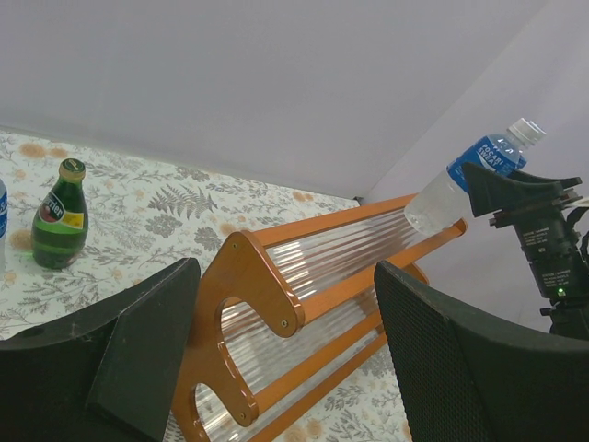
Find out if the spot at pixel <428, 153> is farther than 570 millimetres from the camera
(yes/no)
yes
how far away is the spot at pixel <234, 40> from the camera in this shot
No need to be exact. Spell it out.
six hundred eighty-five millimetres
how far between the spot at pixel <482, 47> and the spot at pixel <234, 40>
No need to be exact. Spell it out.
six hundred seventeen millimetres
